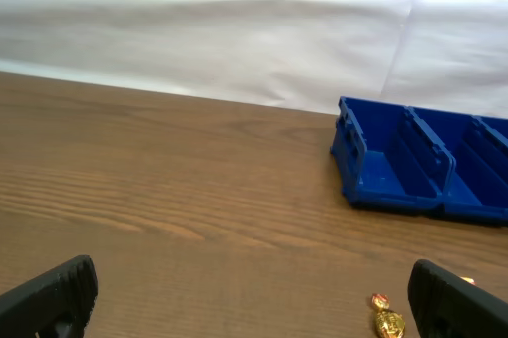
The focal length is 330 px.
[INFO] remaining stroke from the fingertips to the gold candy at (389, 321): 111 mm
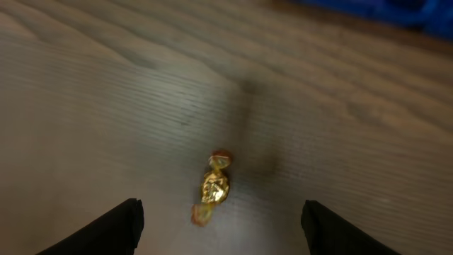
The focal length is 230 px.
[INFO] remaining stroke from the fingertips to the gold-wrapped candy at (216, 184): 61 mm
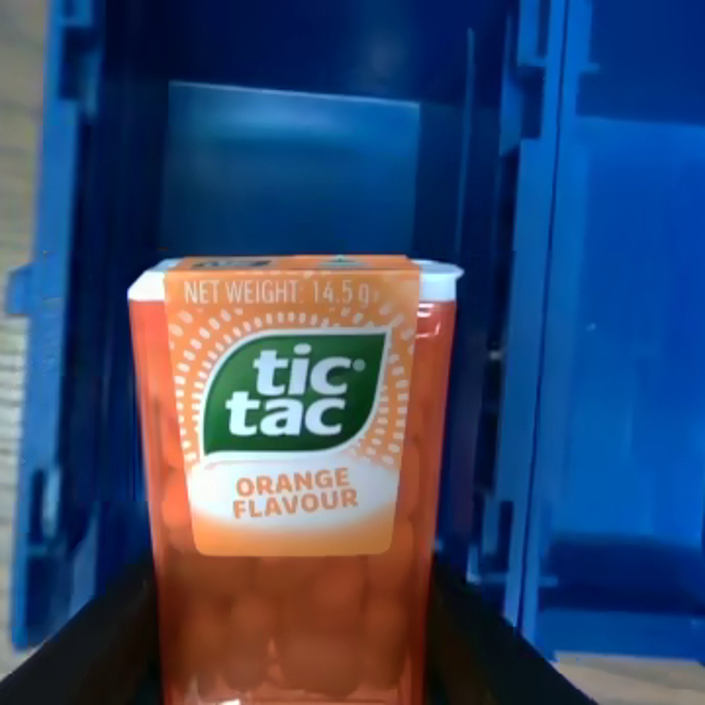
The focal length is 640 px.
[INFO] remaining stroke from the fingertips to the blue tray at (643, 155): 157 mm
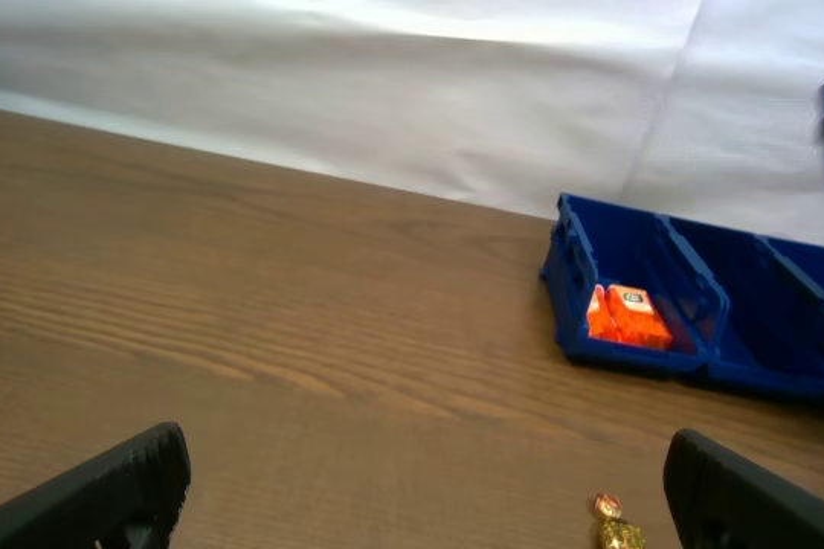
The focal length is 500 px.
[INFO] remaining stroke from the fingertips to the blue tray at (791, 321): 296 mm
